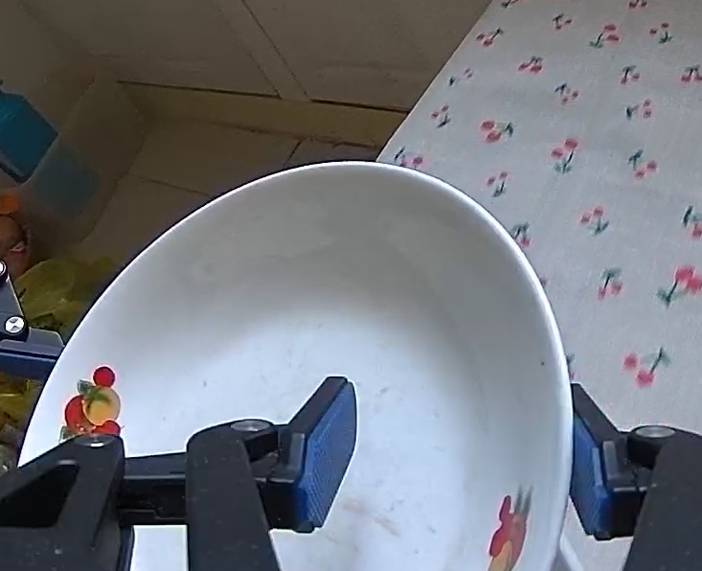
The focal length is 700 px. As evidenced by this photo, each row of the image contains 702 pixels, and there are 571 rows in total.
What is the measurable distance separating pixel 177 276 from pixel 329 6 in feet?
2.74

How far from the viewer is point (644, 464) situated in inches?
3.72

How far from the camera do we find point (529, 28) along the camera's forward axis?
366 mm

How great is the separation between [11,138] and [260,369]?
146.8 centimetres

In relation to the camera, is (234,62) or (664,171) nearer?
(664,171)

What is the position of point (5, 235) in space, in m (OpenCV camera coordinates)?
(-0.777, -0.098, 1.462)

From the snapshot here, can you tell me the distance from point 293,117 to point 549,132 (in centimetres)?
103.3

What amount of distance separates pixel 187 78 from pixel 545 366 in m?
1.40

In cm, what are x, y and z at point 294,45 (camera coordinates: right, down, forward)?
(-9.6, -37.7, 108.8)

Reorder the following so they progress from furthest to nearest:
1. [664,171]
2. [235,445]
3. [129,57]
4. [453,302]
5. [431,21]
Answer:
1. [129,57]
2. [431,21]
3. [664,171]
4. [453,302]
5. [235,445]

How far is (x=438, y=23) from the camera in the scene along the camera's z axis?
0.86m

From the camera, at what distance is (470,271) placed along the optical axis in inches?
6.05

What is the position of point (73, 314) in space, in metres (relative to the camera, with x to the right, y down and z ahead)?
(-0.444, 0.051, 1.079)

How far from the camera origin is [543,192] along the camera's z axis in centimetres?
30.3

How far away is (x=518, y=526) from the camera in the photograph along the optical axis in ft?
0.41

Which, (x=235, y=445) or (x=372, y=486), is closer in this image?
(x=235, y=445)

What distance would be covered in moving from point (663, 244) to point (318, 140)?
109.5cm

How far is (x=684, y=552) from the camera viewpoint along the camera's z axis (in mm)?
64

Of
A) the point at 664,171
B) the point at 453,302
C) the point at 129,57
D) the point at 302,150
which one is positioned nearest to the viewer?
the point at 453,302

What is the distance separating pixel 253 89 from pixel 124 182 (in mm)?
472

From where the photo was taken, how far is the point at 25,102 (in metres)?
1.45

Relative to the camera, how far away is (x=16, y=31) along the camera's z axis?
4.981 ft

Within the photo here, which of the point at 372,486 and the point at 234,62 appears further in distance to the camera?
the point at 234,62
